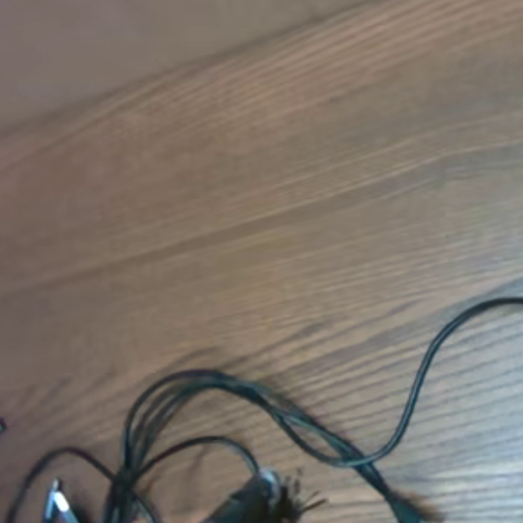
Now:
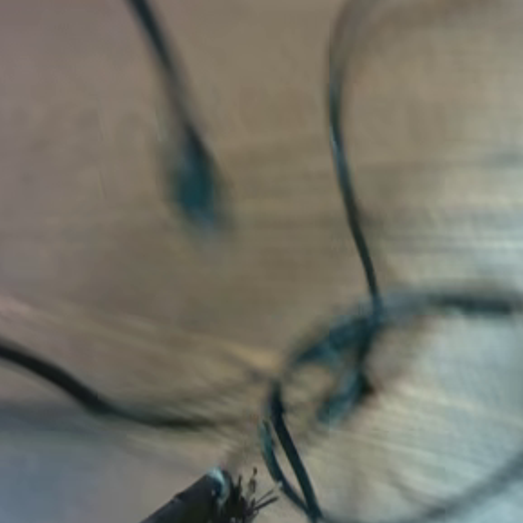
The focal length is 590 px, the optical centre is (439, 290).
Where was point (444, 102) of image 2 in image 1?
[263, 306]
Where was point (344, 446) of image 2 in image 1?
out of view
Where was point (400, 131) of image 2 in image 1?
[241, 332]
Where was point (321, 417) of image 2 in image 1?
out of view
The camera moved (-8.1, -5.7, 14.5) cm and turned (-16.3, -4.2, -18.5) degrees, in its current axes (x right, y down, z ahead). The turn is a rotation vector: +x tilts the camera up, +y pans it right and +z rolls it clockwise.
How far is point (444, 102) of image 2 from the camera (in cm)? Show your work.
In image 1: (263, 306)
Lens distortion: small
With the camera's turn undone = (263, 306) rotated by (16.3, 4.2, 18.5) degrees = (333, 87)
Disparity in x = 333 - 444 = -111 px
Pixels from centre = 333 - 439 = -106 px
Depth = (focal length · move right - pixels from centre · move ahead) / disparity = (590 · (-8.1) - (-106) · 14.5) / (-111) = (-4779 - (-1537)) / (-111) = -3242 / (-111) = 29.2 cm
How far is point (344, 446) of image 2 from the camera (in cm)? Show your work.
In image 1: out of view, so can't triangulate
Estimated depth ≈ 30.8 cm
